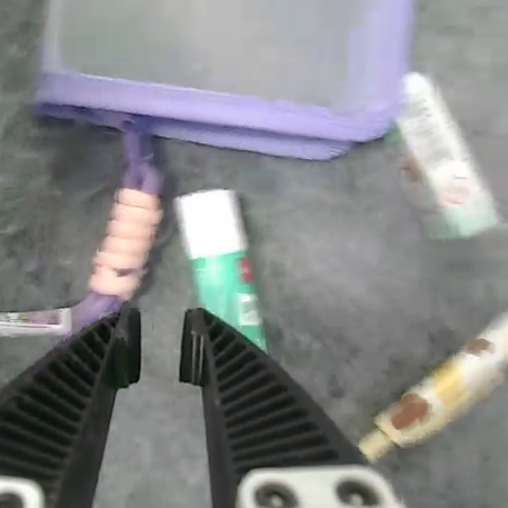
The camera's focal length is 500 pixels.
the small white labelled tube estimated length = 2.1 inches
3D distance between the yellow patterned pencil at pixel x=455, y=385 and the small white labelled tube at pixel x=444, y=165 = 3.1 inches
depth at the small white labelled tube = 6.9 inches
